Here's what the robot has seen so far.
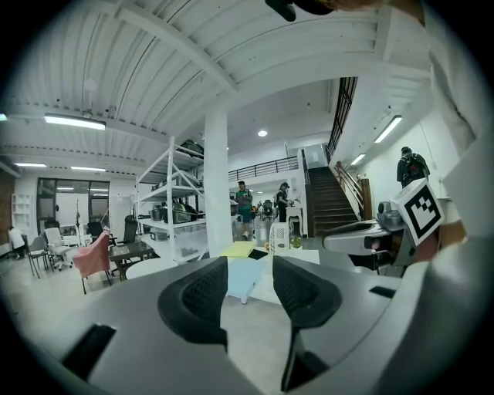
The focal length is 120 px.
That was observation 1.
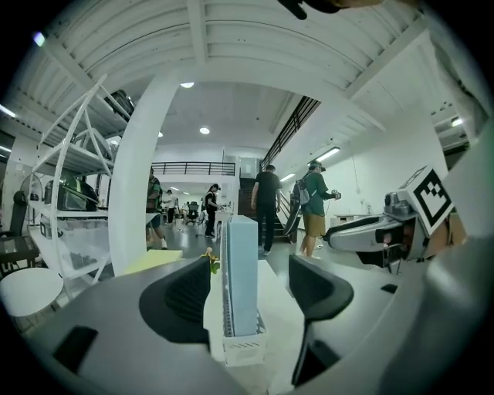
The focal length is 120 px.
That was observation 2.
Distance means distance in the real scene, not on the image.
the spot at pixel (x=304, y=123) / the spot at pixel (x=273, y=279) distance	10.0 ft
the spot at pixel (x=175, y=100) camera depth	12.1 ft
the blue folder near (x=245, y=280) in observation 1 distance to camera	1.7 ft
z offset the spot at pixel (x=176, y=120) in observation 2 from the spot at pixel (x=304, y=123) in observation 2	8.5 ft
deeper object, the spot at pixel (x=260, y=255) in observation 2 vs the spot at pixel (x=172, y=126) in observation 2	the spot at pixel (x=172, y=126) in observation 2
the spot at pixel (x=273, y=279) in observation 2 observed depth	1.6 ft
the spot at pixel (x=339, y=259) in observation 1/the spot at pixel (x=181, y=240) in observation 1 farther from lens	the spot at pixel (x=339, y=259) in observation 1
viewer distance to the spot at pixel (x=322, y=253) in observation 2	6.5 ft
